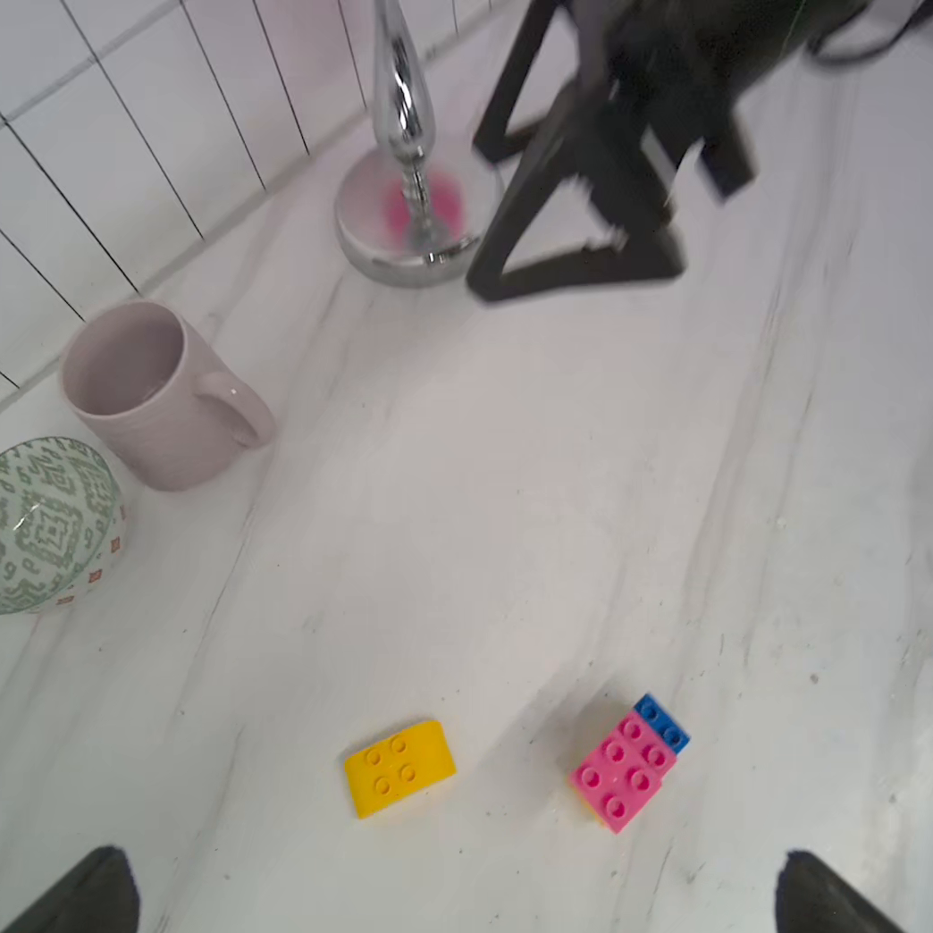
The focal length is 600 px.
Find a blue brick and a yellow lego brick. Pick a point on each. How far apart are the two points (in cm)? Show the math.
Blue brick: at (648, 705), depth ≈ 32.1 cm
Yellow lego brick: at (391, 769), depth ≈ 34.8 cm
Offset in the image plane ≈ 14.5 cm
Depth offset = 34.8 - 32.1 = 2.7 cm
Distance = √(offset in the image plane² + depth offset²) = √(14.5² + 2.7²) = 14.7 cm
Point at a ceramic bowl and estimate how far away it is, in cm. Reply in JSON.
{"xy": [29, 545], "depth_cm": 42.4}
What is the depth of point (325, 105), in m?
0.571
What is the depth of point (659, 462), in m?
0.417
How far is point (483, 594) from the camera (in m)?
0.396
